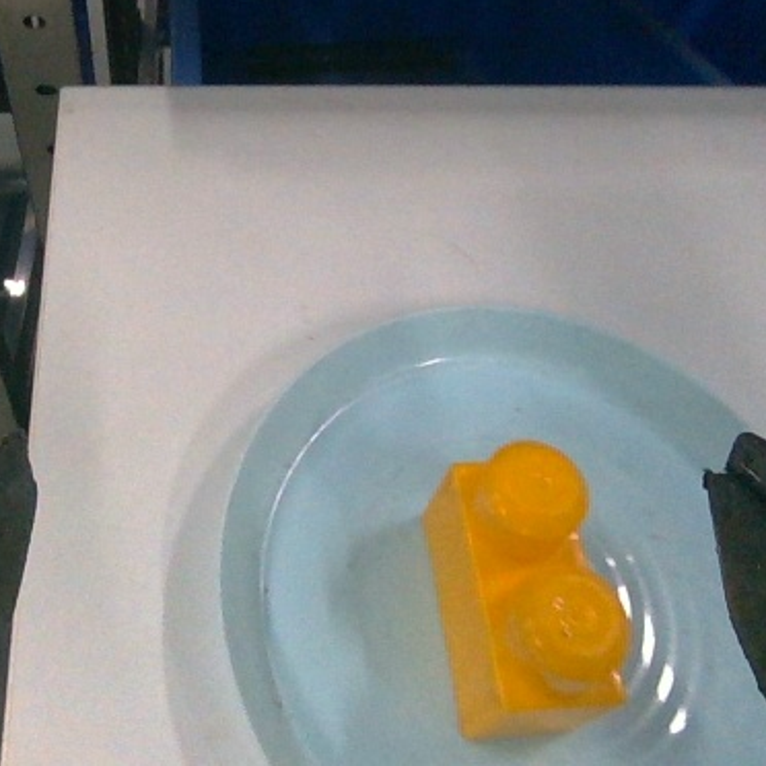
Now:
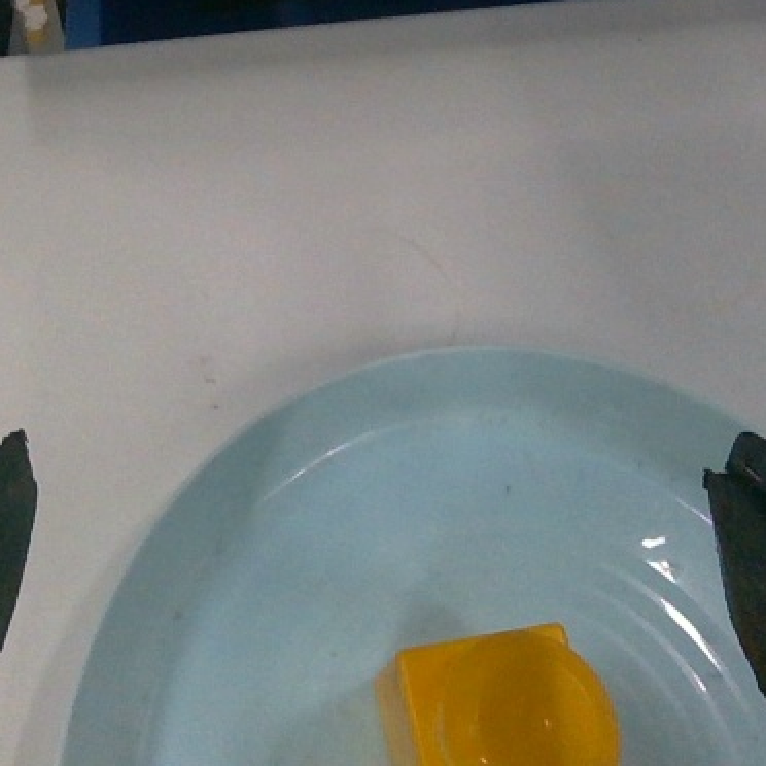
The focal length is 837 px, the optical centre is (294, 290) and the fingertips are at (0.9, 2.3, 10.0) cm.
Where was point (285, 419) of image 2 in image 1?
[362, 345]
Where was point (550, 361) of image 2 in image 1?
[553, 324]
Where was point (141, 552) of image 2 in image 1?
[268, 418]
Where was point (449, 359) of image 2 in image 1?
[479, 315]
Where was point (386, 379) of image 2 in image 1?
[433, 325]
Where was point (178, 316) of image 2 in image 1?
[282, 277]
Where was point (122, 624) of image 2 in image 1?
[254, 464]
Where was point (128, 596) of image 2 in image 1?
[259, 446]
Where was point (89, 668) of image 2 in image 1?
[234, 492]
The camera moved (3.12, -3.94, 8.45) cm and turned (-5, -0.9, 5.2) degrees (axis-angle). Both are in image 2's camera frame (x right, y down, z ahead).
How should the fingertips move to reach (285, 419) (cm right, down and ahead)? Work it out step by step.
In image 1: (362, 345)
Lens distortion: small
Without the rotation = (362, 345) rotated by (5, 0.9, -5.2) degrees = (377, 265)
Disparity in y = 265 − 419 = -154 px
Pixels from centre = 265 − 290 = -25 px
Depth = (focal length × move down − pixels from centre × move ahead) / disparity = (837 × (-3.94) − (-25) × 8.45) / (-154) = (-3297.78 − (-211.25)) / (-154) = -3086.53 / (-154) = 20.0 cm
Right of the camera = (x − centre x) × depth / focal length = (285 − 294) × 20.0 / 837 = -0.2 cm
Down from the camera = (y − centre y) × depth / focal length = (419 − 290) × 20.0 / 837 = 3.1 cm
Offset = (right, down, depth) − fingertips = (-0.2, 3.1, 20.0) − (0.9, 2.3, 10.0) = (-1.1, 0.8, 10.0) cm
Between the fingers? no
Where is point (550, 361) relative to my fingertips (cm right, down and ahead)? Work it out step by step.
In image 1: (553, 324)
Lens distortion: small
Without the rotation = (553, 324) rotated by (5, 0.9, -5.2) degrees = (567, 227)
Disparity in y = 227 − 361 = -134 px
Pixels from centre = 227 − 290 = -63 px
Depth = (focal length × move down − pixels from centre × move ahead) / disparity = (837 × (-3.94) − (-63) × 8.45) / (-134) = (-3297.78 − (-532.35)) / (-134) = -2765.43 / (-134) = 20.6 cm
Right of the camera = (x − centre x) × depth / focal length = (550 − 294) × 20.6 / 837 = 6.3 cm
Down from the camera = (y − centre y) × depth / focal length = (361 − 290) × 20.6 / 837 = 1.7 cm
Offset = (right, down, depth) − fingertips = (6.3, 1.7, 20.6) − (0.9, 2.3, 10.0) = (5.4, -0.6, 10.6) cm
Between the fingers? no
